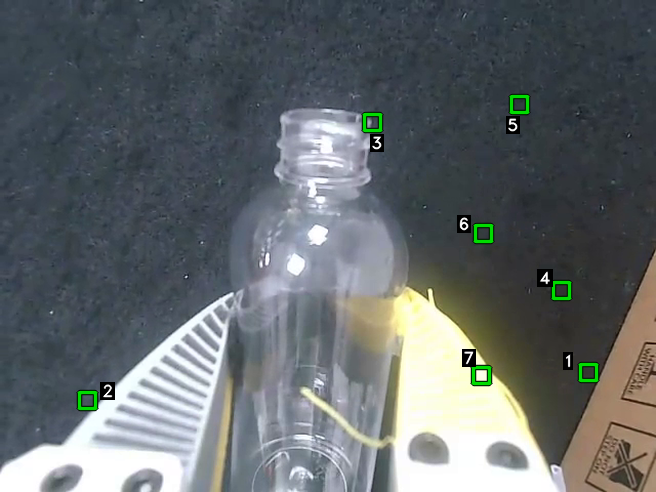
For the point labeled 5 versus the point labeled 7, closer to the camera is the point labeled 7.
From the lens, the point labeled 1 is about 18 centimeters away.
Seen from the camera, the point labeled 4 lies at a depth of 18 centimeters.
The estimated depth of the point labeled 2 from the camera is 16 centimeters.
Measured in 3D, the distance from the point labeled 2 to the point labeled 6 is 16 centimeters.
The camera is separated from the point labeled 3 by 19 centimeters.
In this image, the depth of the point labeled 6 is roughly 18 centimeters.
